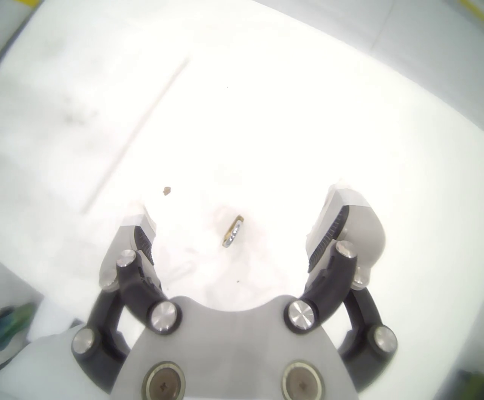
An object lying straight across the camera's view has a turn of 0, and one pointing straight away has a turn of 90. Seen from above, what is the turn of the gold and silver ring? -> ~59 deg.
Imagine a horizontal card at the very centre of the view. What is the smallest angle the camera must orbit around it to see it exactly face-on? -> ~2 deg.
